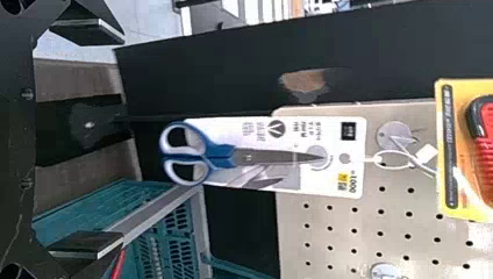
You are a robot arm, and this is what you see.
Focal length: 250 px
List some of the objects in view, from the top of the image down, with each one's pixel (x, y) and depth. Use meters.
1. metal pegboard hook: [391, 131]; 0.271 m
2. blue handled scissors: [207, 156]; 0.256 m
3. beige pegboard: [397, 220]; 0.291 m
4. teal plastic basket: [166, 250]; 0.422 m

